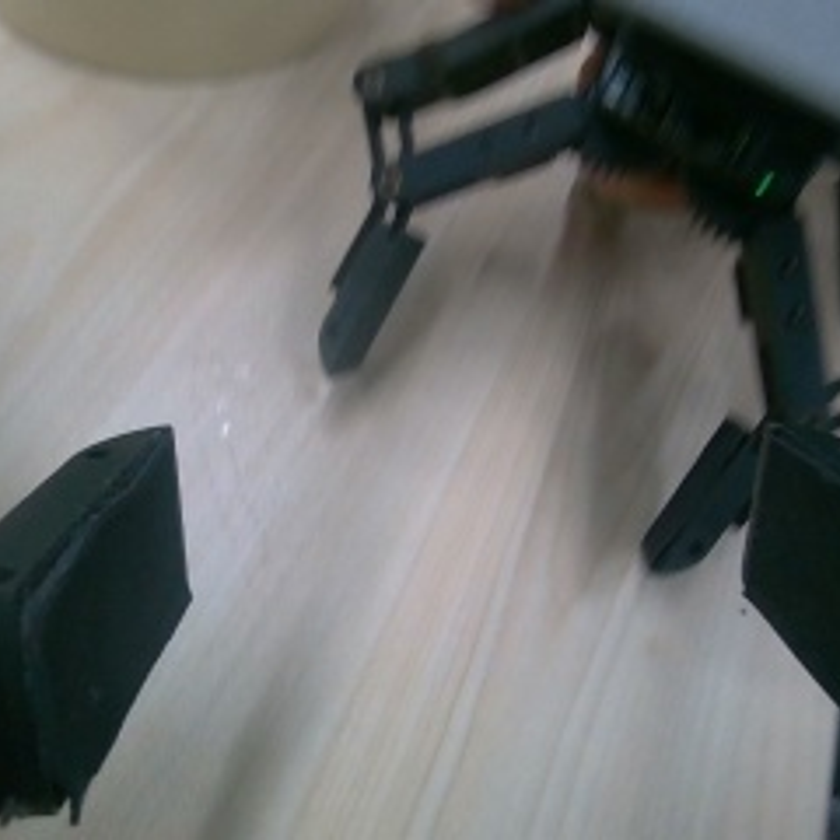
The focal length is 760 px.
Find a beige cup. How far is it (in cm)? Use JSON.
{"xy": [176, 40], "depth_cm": 22.7}
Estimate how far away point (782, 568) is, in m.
0.092
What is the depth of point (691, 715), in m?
0.176
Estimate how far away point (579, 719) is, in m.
0.171
